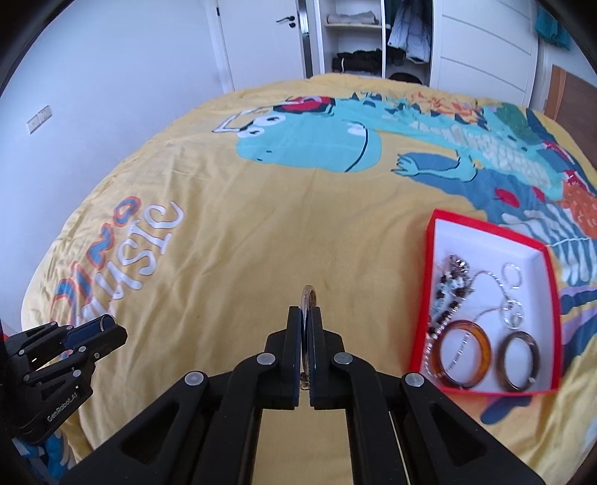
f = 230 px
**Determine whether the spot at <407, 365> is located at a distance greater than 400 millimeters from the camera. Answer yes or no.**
no

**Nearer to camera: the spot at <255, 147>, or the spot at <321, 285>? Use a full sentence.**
Measured from the camera, the closer of the spot at <255, 147> and the spot at <321, 285> is the spot at <321, 285>.

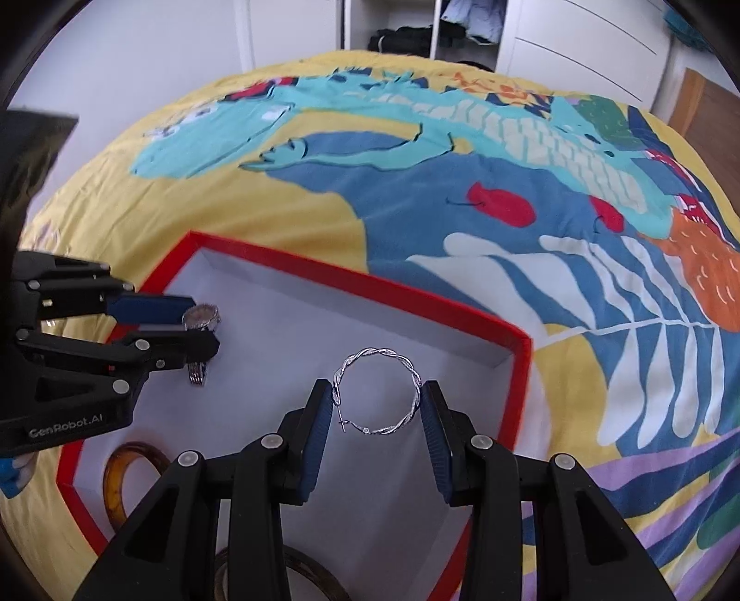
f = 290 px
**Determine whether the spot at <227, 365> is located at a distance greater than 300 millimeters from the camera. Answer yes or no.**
no

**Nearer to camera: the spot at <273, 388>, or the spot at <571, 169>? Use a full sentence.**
Measured from the camera, the closer of the spot at <273, 388> and the spot at <571, 169> is the spot at <273, 388>.

